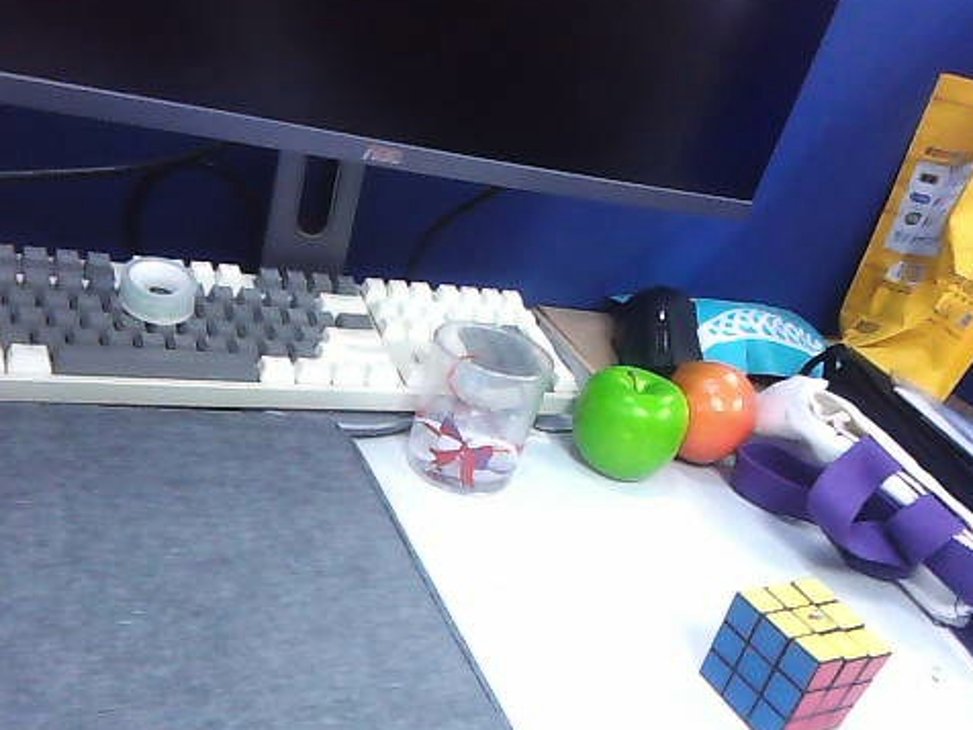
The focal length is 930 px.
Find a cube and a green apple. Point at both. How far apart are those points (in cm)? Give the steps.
Cube: at (794, 659), depth ~ 45.3 cm
Green apple: at (630, 416), depth ~ 63.0 cm
Difference across the image ~ 13.8 cm
Depth difference = 63.0 - 45.3 = 17.7 cm
Total distance = sqrt(difference across the image**2 + depth difference**2) = sqrt(13.8**2 + 17.7**2) = 22.4 cm
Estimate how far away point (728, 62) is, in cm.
63.1
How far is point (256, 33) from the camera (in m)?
0.512
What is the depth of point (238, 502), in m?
0.489
